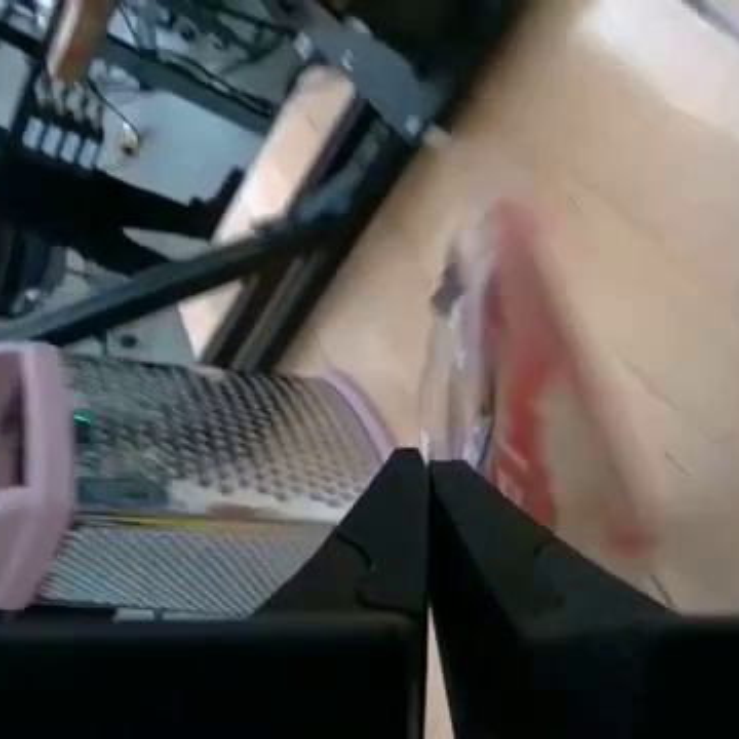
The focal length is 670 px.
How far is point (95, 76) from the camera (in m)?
1.570
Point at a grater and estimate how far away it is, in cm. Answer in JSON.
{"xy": [175, 475], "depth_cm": 30.6}
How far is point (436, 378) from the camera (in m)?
0.372
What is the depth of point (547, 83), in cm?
35.1
